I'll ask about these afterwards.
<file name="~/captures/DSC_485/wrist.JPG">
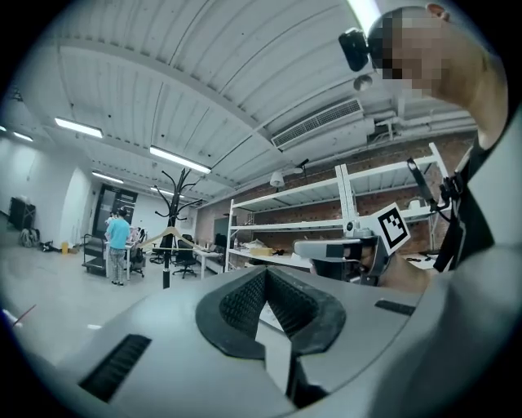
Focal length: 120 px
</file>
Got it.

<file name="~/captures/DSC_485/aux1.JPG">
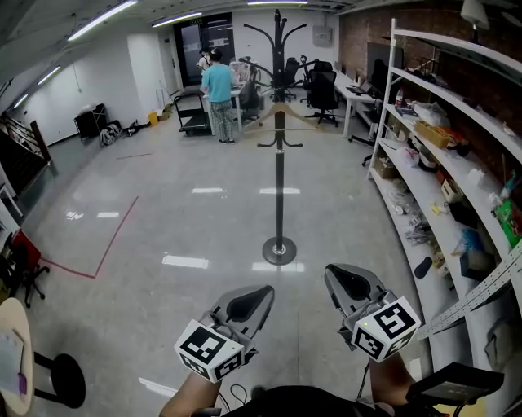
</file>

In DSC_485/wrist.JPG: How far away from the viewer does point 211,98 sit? Maybe 109 cm.
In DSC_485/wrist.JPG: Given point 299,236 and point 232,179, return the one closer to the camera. The closer one is point 299,236.
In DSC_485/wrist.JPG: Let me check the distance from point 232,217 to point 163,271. Estimated: 182 cm.
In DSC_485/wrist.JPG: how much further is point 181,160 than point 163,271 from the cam Point 181,160 is 128 cm farther back.
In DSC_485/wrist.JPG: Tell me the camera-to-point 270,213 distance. It's 255 cm away.
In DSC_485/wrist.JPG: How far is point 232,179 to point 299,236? It comes to 259 cm.
